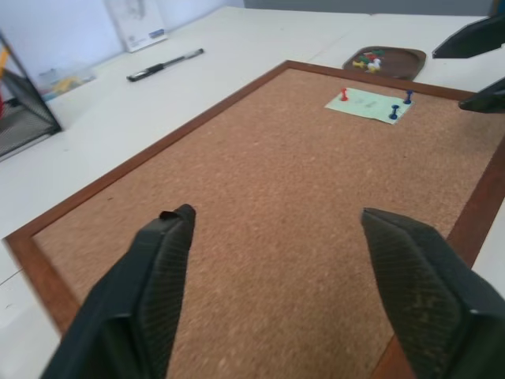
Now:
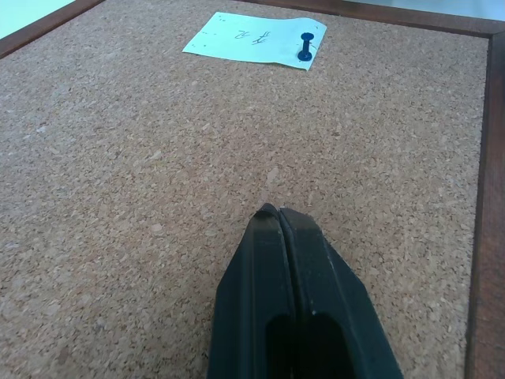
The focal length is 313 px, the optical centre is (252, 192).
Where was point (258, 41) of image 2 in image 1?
[366, 106]
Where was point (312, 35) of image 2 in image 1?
[398, 106]
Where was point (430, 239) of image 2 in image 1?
[443, 203]
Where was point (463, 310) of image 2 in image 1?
[451, 228]
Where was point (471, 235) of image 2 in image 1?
[465, 204]
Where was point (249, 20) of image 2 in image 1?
[361, 93]
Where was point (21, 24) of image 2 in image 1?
[227, 89]
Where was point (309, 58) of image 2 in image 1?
[395, 118]
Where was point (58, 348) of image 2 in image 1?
[281, 219]
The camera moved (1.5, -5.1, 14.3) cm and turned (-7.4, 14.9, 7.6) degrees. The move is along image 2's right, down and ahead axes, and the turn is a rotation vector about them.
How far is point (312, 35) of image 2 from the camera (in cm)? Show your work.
Same point in image 1: (398, 106)
Lens distortion: small
Corrected for the turn = (398, 106) rotated by (7.4, -14.9, -7.6) degrees = (298, 56)
Disparity in y = 56 - 35 = 21 px
Pixels from centre = 56 - 192 = -136 px
Depth = (focal length · move down - pixels from centre · move ahead) / disparity = (313 · (-5.1) - (-136) · 14.3) / 21 = (-1596.3 - (-1944.8)) / 21 = 348.5 / 21 = 16.6 cm
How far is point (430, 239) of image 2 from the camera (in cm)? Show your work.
Same point in image 1: (443, 203)
Lens distortion: small
Corrected for the turn = (443, 203) rotated by (7.4, -14.9, -7.6) degrees = (343, 146)
Disparity in y = 146 - 239 = -93 px
Pixels from centre = 146 - 192 = -46 px
Depth = (focal length · move down - pixels from centre · move ahead) / disparity = (313 · (-5.1) - (-46) · 14.3) / (-93) = (-1596.3 - (-657.8)) / (-93) = -938.5 / (-93) = 10.1 cm
